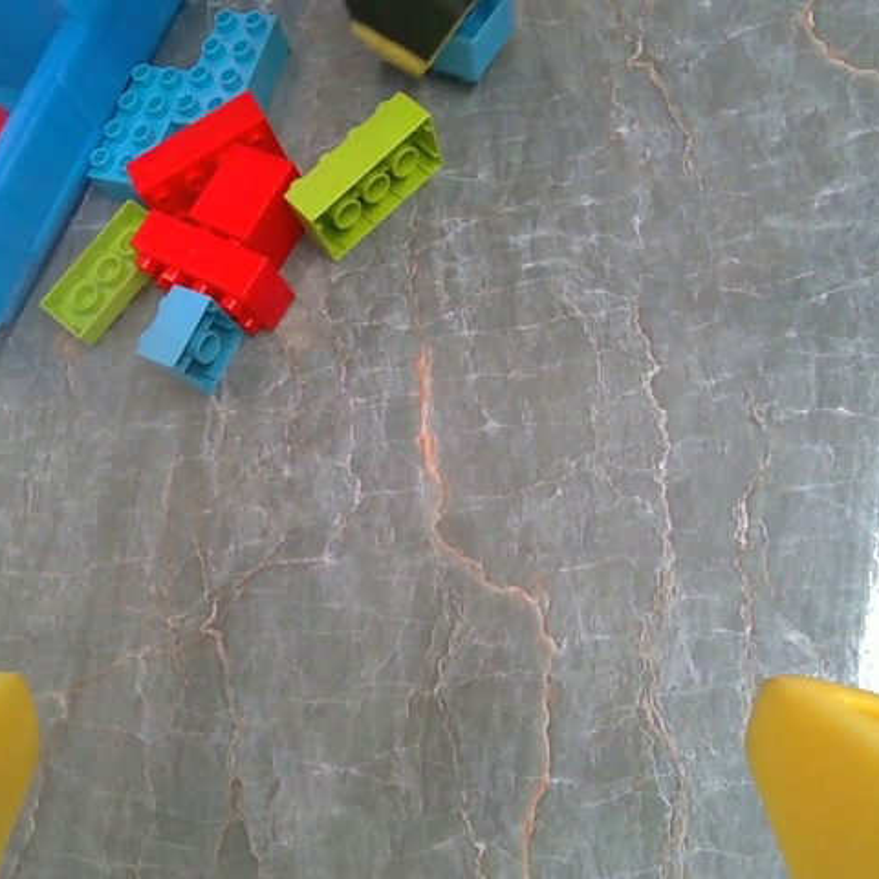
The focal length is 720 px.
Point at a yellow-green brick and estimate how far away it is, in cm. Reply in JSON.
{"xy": [387, 156], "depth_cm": 28.6}
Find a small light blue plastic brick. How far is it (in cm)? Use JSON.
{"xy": [193, 337], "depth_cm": 28.3}
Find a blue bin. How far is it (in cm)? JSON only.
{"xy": [50, 59], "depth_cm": 30.9}
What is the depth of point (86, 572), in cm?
29.4
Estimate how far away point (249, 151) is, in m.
0.298
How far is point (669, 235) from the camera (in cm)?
27.5
